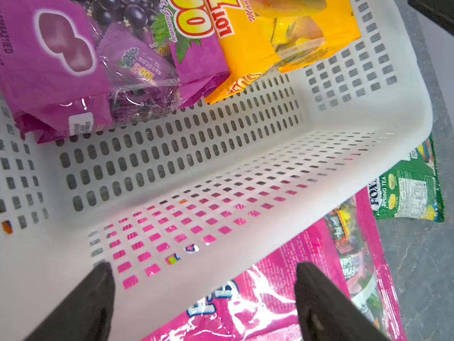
Sideways and up-down adjustment to point the claw at the magenta bag at (265, 299)? Use cm. Answer in JSON. Count right and down as positive. -> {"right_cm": 5.1, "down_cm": 10.6}
What's the camera depth reading for the magenta bag at (265, 299)? Use cm. Answer in JSON. -> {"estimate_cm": 19.3}
